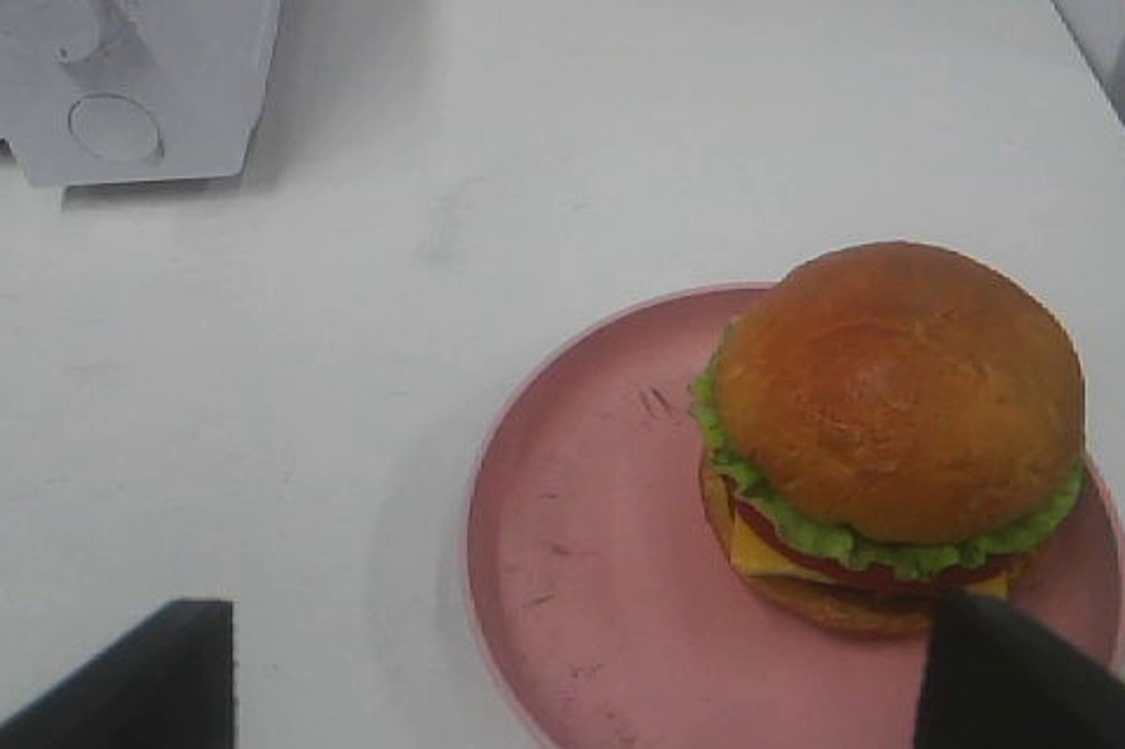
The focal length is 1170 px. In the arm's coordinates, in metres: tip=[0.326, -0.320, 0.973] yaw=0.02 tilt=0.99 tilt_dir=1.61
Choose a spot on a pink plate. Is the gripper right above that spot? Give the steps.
Pink plate: pixel (602, 606)
Where the gripper would land: below the picture
Gap right in the picture: about 0.007 m
Gap up in the picture: about 0.117 m
Picture right, in the arm's axes = (cos(yaw), sin(yaw)) = (cos(0.02), sin(0.02)) = (1.000, 0.020)
Picture up, in the arm's axes = (-sin(yaw), cos(yaw)) = (-0.020, 1.000)
Move = gap right * picture right + gap up * picture up = 0.007 * (1.000, 0.020) + 0.117 * (-0.020, 1.000) = (0.005, 0.117) m
Target = tip + move = (0.326, -0.320) + (0.005, 0.117) = (0.331, -0.203) m
Length of the move = sqrt(0.005^2 + 0.117^2) = 0.117 m
Lined up (within 0.02 m)? 0.117 >= 0.02, so no
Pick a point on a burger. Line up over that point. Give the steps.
Burger: pixel (896, 433)
Where the gripper would land: below the picture
Gap right in the picture: about 0.088 m
Gap up in the picture: about 0.127 m
Picture right, in the arm's axes = (cos(yaw), sin(yaw)) = (cos(0.02), sin(0.02)) = (1.000, 0.020)
Picture up, in the arm's axes = (-sin(yaw), cos(yaw)) = (-0.020, 1.000)
Move = gap right * picture right + gap up * picture up = 0.088 * (1.000, 0.020) + 0.127 * (-0.020, 1.000) = (0.085, 0.129) m
Target = tip + move = (0.326, -0.320) + (0.085, 0.129) = (0.411, -0.191) m
Length of the move = sqrt(0.085^2 + 0.129^2) = 0.154 m
Lined up before the move (within 0.02 m)? 0.154 >= 0.02, so no
